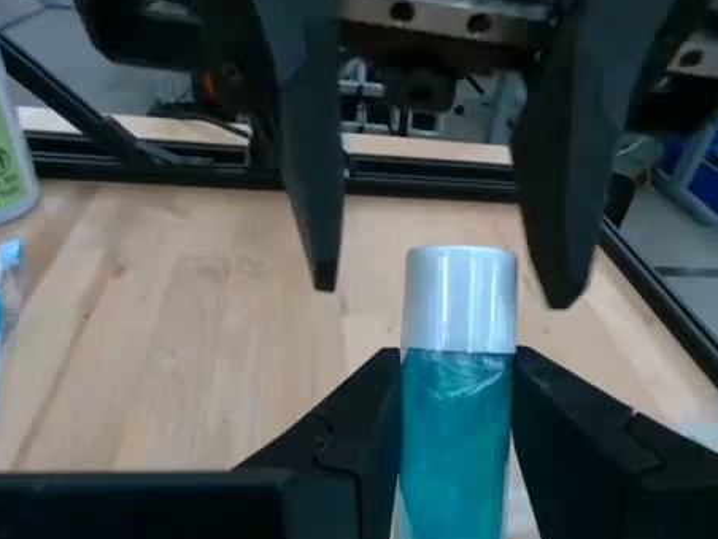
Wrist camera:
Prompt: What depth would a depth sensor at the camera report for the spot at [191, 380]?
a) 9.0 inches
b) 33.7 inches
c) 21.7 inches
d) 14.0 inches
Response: d

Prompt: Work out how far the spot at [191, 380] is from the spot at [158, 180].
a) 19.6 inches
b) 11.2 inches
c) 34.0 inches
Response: b

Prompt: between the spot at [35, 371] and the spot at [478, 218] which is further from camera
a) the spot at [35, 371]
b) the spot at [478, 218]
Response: b

